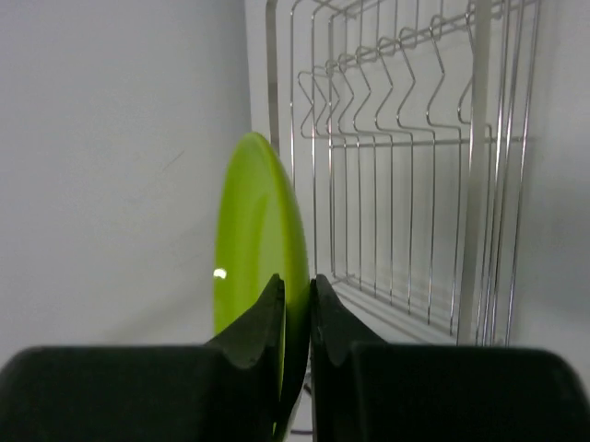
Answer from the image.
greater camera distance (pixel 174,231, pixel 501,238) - pixel 174,231
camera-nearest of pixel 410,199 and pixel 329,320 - pixel 329,320
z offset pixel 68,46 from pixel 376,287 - 25.4 centimeters
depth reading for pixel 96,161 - 78.5 centimeters
